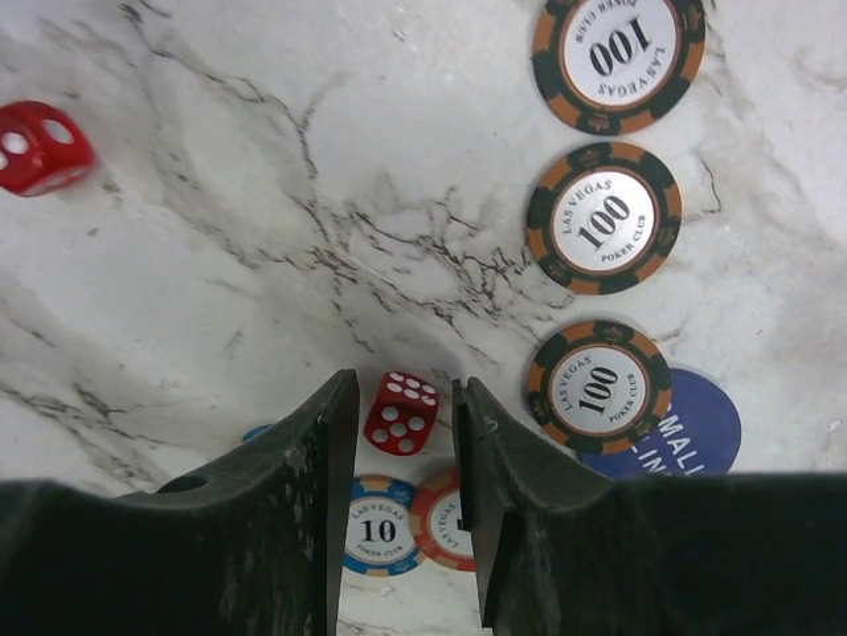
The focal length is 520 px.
Q: The gripper must shift which way to line up with the blue disc, left or right?
A: Right.
Q: The gripper must shift which way to line up with the red chip, left or right?
A: Right.
Q: How distant is the tiny red die from the gripper fingertips? Answer in cm.
A: 0.7cm.
